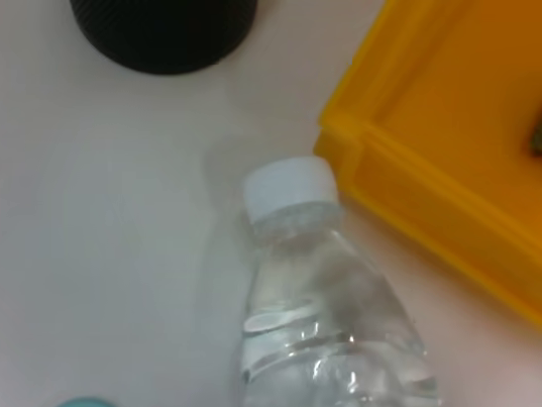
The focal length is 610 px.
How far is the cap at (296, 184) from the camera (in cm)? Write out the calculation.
Physical size ~ 3.0 cm
Opposite edges: (244, 196), (333, 177)
Size in the image = sqrt((333 - 244)**2 + (196 - 177)**2) = 91 px
Distance from the camera = focal length * physical size / size in the image = 610 * 3.0 / 91 = 20.1 cm
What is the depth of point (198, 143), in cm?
24.7
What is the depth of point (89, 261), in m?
0.23
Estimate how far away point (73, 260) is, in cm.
23.1
